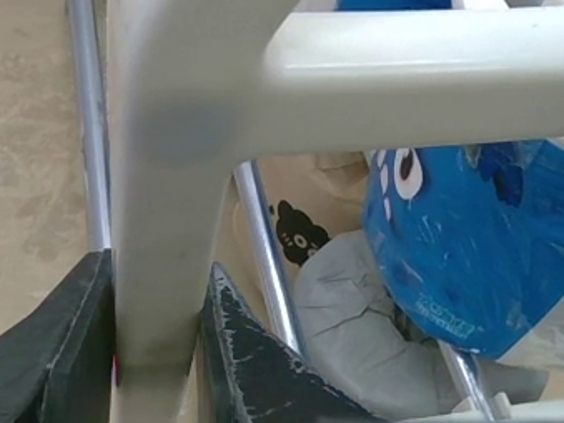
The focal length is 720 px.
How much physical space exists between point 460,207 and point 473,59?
13.8 cm

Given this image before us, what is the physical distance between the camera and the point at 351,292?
0.32 meters

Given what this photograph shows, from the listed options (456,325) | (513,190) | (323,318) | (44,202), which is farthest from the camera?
(44,202)

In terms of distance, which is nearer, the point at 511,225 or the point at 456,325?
the point at 511,225

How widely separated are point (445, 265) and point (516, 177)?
4.7 centimetres

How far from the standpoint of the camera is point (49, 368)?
85 millimetres

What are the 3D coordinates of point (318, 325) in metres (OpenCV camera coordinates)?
(0.014, 0.048, 0.315)

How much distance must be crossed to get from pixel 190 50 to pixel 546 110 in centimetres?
4.6

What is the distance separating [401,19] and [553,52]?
0.060 ft

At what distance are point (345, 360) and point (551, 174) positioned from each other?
0.467ft

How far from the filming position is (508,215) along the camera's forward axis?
205 millimetres

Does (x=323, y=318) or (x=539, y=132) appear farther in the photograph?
(x=323, y=318)

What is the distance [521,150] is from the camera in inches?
7.51

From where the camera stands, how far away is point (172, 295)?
107 mm

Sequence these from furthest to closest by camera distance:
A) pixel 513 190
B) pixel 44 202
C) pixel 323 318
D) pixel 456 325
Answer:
1. pixel 44 202
2. pixel 323 318
3. pixel 456 325
4. pixel 513 190

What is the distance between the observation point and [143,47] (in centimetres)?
7.0

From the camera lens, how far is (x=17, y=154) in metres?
0.50

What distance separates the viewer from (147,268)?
3.95 inches

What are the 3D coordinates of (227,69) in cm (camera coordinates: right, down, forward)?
(-0.6, -1.5, 7.4)

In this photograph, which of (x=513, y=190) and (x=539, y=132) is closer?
(x=539, y=132)

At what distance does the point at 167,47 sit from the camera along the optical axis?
0.07 meters

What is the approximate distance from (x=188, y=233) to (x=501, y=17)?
0.05 m

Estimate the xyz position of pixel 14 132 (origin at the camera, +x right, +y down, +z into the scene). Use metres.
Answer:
(-0.199, -0.058, 0.510)
